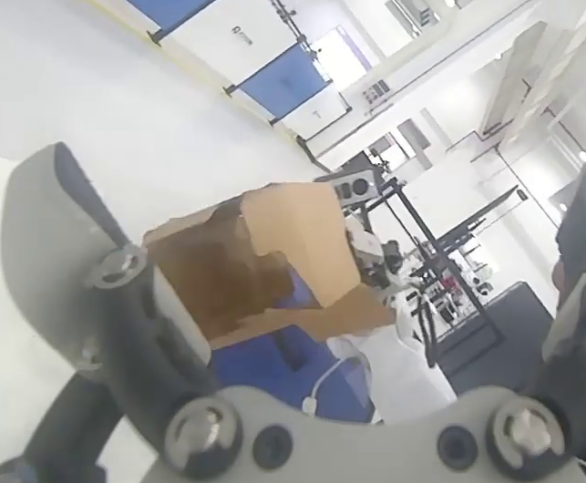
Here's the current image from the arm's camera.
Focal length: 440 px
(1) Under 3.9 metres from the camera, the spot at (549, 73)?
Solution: no
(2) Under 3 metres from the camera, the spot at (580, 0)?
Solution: no
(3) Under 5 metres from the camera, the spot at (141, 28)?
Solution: yes
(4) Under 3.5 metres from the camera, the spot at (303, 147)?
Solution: no
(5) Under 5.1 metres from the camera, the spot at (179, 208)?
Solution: yes
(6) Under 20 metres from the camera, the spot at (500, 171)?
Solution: yes
